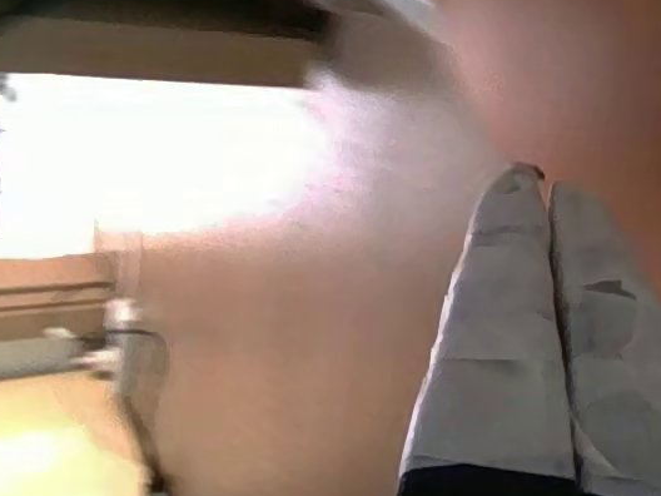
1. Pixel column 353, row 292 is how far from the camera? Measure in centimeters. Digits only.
68.2
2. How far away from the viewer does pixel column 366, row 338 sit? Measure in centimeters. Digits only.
67.2
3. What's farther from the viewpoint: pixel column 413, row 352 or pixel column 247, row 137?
pixel column 247, row 137
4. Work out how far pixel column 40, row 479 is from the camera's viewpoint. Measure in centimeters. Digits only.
152.0
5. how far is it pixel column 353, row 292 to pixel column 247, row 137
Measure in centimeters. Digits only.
27.6
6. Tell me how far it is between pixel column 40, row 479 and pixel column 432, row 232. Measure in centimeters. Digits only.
119.0
